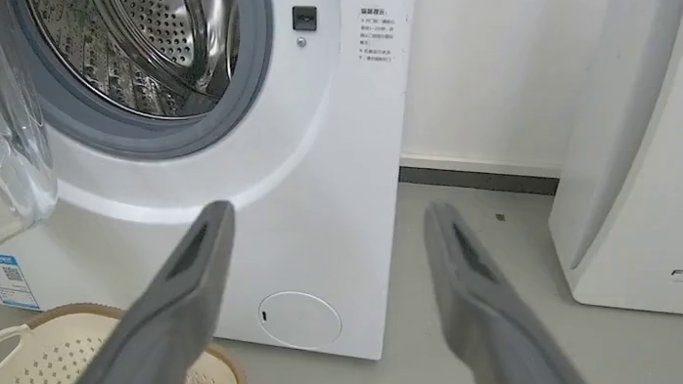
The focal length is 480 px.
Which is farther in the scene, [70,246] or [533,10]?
[533,10]

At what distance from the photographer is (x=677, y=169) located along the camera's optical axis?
61.9cm

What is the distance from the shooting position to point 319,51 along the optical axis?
0.458m

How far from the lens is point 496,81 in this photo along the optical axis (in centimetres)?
94.5

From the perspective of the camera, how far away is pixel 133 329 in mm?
77

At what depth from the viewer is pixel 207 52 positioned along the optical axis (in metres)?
0.871

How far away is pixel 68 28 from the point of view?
62.9 cm

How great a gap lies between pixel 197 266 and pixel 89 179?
1.893 ft

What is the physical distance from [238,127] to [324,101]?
0.106 meters

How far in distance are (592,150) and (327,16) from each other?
0.510m

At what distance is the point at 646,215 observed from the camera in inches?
26.32

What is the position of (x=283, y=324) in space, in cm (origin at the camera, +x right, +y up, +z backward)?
(-8.0, -18.3, -66.0)

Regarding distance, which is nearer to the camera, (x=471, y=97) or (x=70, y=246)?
(x=70, y=246)

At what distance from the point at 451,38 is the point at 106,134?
643 mm

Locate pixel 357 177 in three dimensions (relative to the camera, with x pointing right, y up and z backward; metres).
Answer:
(0.017, 0.016, -0.510)

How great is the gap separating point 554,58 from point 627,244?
0.383m

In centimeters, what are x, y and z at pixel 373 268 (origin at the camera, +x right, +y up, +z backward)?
(3.8, -9.1, -57.8)

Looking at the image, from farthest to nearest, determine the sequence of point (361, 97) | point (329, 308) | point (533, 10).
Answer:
1. point (533, 10)
2. point (329, 308)
3. point (361, 97)

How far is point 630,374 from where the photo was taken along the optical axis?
2.279ft

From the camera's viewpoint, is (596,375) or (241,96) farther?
(596,375)

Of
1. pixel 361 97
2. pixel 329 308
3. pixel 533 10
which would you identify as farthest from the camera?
pixel 533 10

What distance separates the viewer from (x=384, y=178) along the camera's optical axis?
50.5 cm

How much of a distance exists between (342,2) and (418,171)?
697 mm
